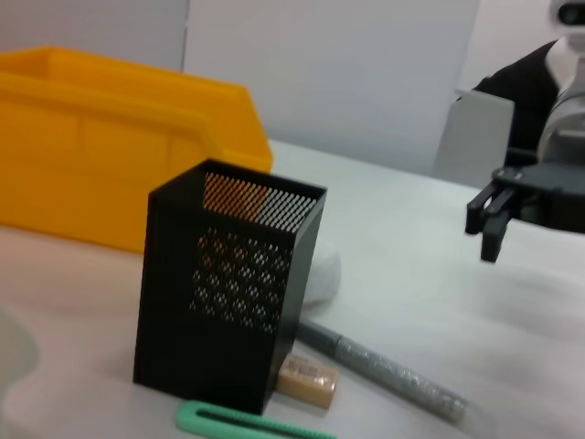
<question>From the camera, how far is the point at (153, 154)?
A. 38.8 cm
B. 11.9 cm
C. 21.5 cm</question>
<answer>A</answer>
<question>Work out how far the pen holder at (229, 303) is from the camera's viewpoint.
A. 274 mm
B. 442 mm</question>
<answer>A</answer>
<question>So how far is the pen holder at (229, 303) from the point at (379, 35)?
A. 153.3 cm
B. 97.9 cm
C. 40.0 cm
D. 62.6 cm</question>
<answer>D</answer>
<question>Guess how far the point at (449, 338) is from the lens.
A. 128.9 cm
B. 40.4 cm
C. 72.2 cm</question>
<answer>B</answer>
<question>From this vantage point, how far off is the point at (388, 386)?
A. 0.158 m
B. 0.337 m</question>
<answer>B</answer>
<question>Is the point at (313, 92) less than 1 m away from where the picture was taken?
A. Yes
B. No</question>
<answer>A</answer>
